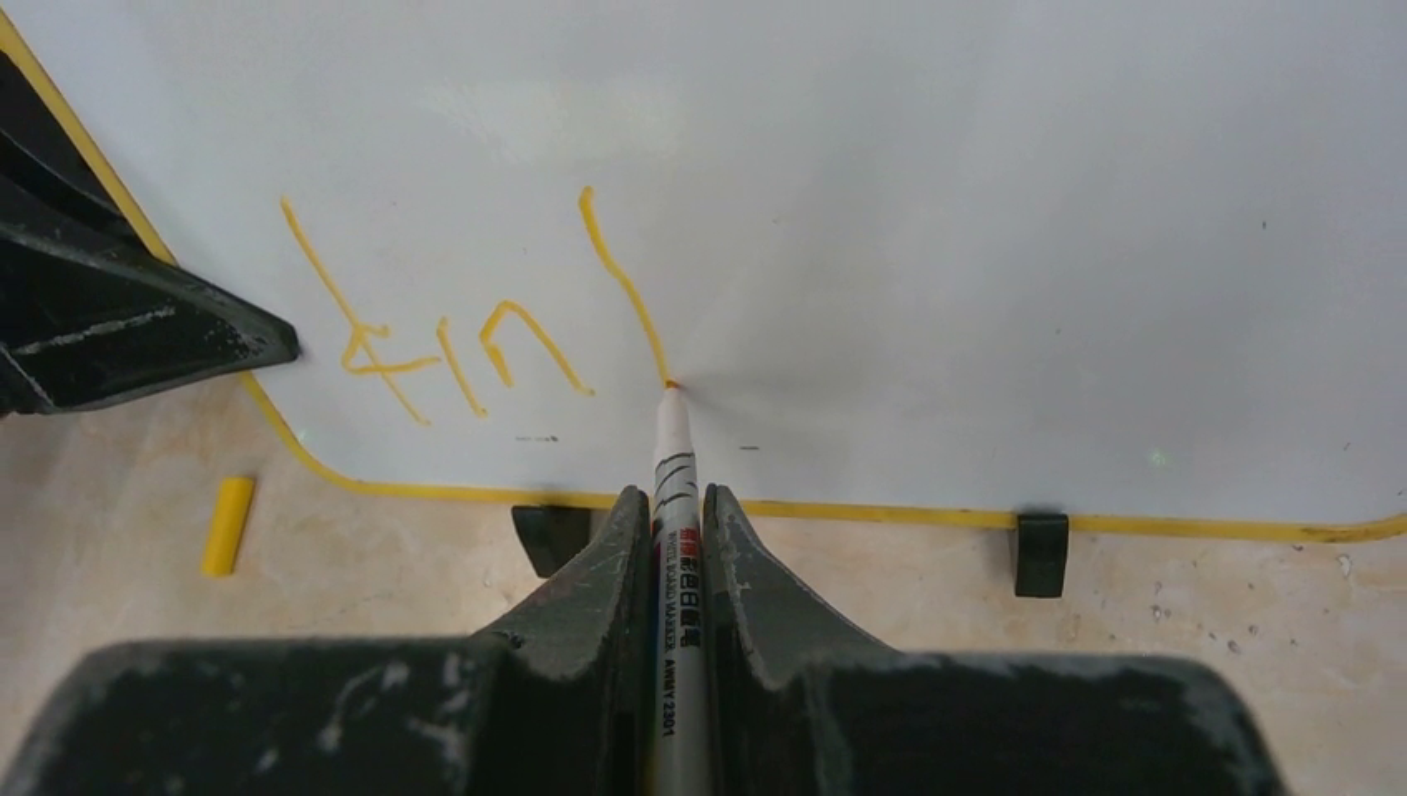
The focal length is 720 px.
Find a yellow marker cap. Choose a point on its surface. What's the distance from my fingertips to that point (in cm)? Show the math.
Where the fingertips would meet: pixel (685, 501), depth: about 14.9 cm
Yellow marker cap: pixel (236, 488), depth: about 30.6 cm
Ahead = object depth - fingertip depth = 30.6 - 14.9 = 15.7 cm
Right of the fingertips: about -19.8 cm
Down from the fingertips: about 1.6 cm
Total distance = sqrt(ahead^2 + right^2 + down^2) = sqrt(15.7^2 + (-19.8)^2 + 1.6^2) = 25.3 cm
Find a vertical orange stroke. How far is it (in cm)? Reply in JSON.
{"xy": [583, 203], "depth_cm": 17.2}
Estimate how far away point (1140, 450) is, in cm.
18.0
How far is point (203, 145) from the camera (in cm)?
18.7
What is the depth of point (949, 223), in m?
0.155
